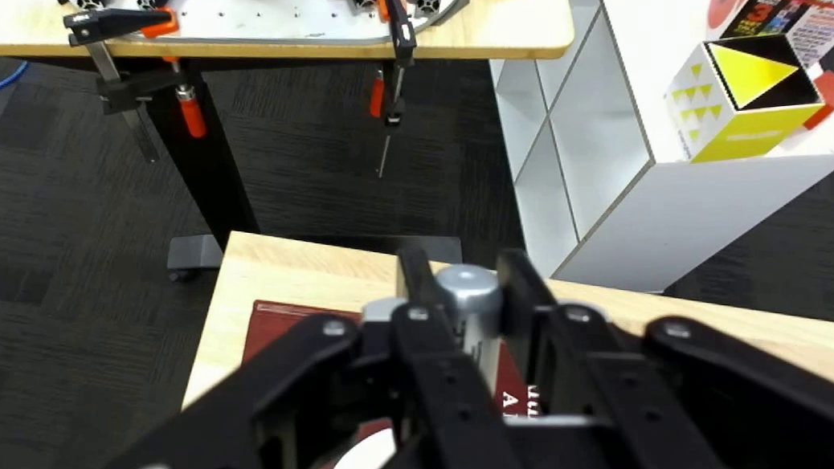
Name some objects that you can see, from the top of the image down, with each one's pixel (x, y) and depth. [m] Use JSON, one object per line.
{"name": "black and orange clamp", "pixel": [119, 94], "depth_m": 0.669}
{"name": "yellow and white box", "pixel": [734, 98], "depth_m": 0.726}

